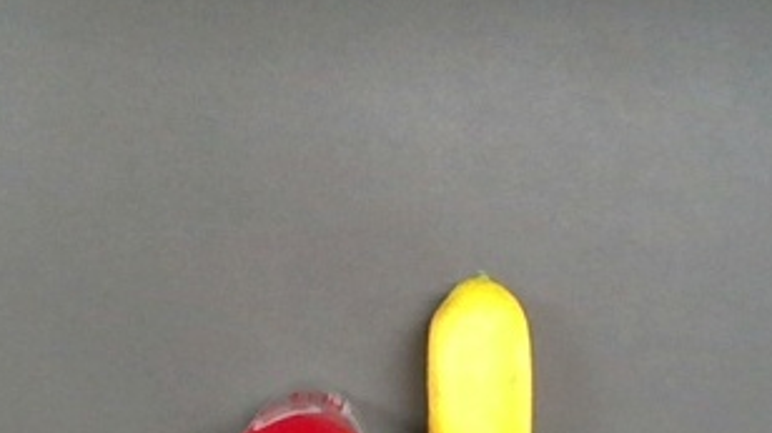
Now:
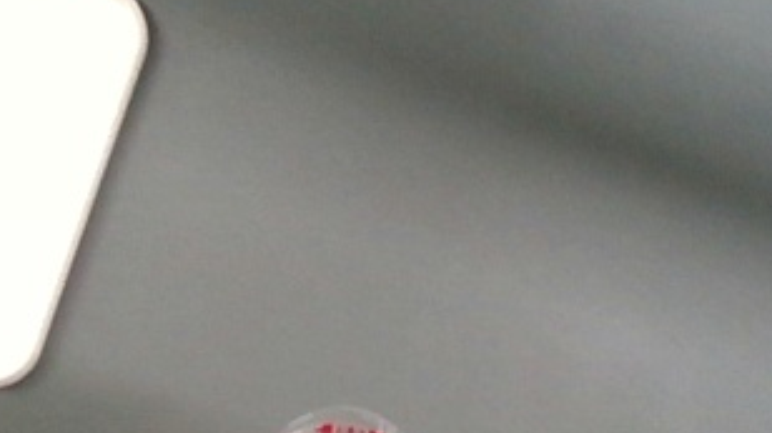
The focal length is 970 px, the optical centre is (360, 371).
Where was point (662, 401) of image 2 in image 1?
[414, 168]
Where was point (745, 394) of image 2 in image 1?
[525, 125]
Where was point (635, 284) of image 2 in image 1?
[324, 16]
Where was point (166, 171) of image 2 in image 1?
out of view
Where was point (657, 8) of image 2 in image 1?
out of view
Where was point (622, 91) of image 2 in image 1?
out of view
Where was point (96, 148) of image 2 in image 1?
out of view
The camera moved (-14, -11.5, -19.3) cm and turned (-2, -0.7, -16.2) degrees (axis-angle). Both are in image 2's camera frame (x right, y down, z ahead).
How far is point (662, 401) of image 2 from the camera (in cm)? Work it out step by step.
In image 1: (414, 168)
Lens distortion: small
Corrected for the turn = (414, 168) rotated by (2, 0.7, 16.2) degrees = (486, 158)
Disparity in y = 158 - 401 = -243 px
Pixels from centre = 158 - 371 = -213 px
Depth = (focal length × move down - pixels from centre × move ahead) / disparity = (970 × (-11.5) - (-213) × (-19.3)) / (-243) = (-11155 - 4110.9) / (-243) = -15265.9 / (-243) = 62.8 cm
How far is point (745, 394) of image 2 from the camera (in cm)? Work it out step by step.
In image 1: (525, 125)
Lens distortion: small
Corrected for the turn = (525, 125) rotated by (2, 0.7, 16.2) degrees = (606, 147)
Disparity in y = 147 - 394 = -247 px
Pixels from centre = 147 - 371 = -224 px
Depth = (focal length × move down - pixels from centre × move ahead) / disparity = (970 × (-11.5) - (-224) × (-19.3)) / (-247) = (-11155 - 4323.2) / (-247) = -15478.2 / (-247) = 62.7 cm
